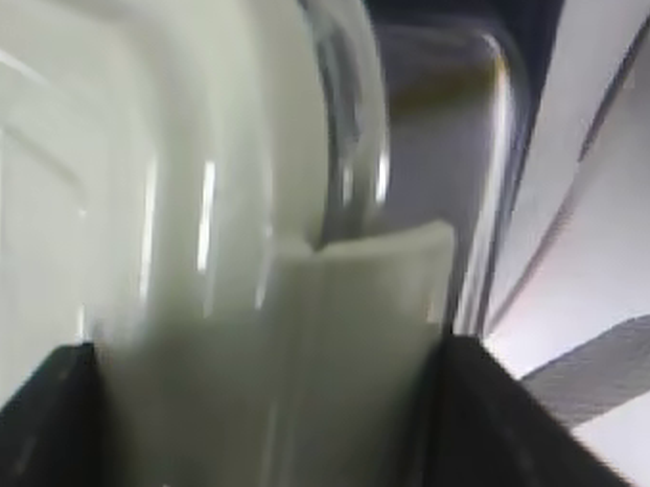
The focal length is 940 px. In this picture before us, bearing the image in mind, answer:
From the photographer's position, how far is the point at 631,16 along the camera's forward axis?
290mm

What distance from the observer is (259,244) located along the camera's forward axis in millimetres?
92

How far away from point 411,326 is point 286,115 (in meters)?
0.03

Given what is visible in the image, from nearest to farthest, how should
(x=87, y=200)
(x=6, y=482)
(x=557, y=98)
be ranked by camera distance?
(x=6, y=482), (x=87, y=200), (x=557, y=98)

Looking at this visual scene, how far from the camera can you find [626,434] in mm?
311

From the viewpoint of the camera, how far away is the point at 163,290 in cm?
9.8

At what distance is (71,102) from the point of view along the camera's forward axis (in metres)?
0.11

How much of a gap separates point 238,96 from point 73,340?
43 mm

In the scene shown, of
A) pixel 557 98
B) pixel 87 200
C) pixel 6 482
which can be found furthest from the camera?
pixel 557 98

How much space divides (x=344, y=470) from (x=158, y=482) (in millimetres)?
21

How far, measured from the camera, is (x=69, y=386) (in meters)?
0.10

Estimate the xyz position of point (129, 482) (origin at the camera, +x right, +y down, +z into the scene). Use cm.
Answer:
(-2.2, 2.7, 10.7)

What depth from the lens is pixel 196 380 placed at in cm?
9.9

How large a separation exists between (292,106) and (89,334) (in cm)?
4.1

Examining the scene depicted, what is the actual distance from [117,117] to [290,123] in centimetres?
2.1

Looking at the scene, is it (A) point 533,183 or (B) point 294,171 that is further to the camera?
(A) point 533,183

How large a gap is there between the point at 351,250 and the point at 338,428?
0.02 metres

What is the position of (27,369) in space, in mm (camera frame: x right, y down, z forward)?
(-41, 17, 128)

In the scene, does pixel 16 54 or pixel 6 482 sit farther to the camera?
pixel 16 54

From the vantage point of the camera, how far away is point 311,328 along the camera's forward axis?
9.5cm

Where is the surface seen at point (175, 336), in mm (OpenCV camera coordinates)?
(-16, 10, 98)

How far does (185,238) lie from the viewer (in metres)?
0.10
